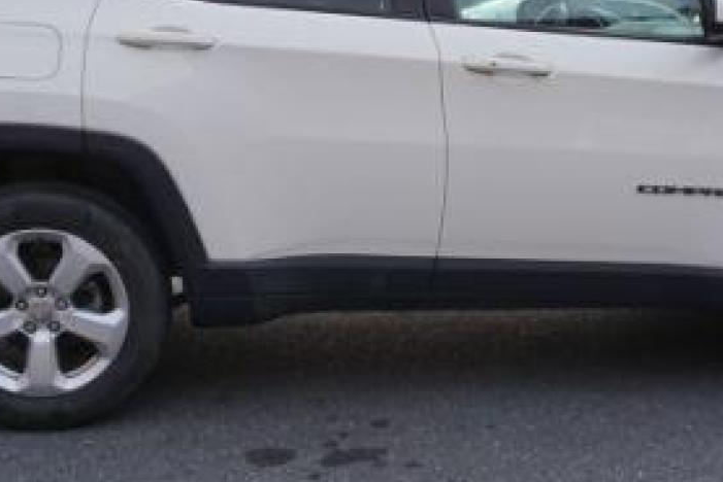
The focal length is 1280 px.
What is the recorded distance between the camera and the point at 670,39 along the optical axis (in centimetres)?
440

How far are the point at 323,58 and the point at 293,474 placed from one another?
1344 mm

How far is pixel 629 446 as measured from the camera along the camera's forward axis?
4.23 m

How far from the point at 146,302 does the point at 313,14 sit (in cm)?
110

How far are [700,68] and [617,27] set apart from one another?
1.06ft

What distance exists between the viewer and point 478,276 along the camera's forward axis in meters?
4.43

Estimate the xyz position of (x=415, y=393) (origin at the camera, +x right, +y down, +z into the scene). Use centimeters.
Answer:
(20, 57, 476)

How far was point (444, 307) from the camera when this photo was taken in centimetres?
452

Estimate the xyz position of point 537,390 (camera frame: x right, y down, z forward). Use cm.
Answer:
(66, 56, 480)

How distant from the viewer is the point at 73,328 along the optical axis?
4.27 metres

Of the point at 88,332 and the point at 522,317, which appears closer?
the point at 88,332

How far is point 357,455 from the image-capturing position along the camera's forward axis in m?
4.16

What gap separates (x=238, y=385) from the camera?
4.85 meters

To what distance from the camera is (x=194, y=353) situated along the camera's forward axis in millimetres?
5265

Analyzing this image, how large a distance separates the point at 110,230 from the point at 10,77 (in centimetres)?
58

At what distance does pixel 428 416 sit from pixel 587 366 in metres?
0.90

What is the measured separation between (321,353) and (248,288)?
991 millimetres

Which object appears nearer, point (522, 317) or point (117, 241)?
point (117, 241)

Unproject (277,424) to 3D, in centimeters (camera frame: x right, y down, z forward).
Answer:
(-29, 63, 444)

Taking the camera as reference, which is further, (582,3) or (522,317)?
(522,317)

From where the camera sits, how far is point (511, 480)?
155 inches
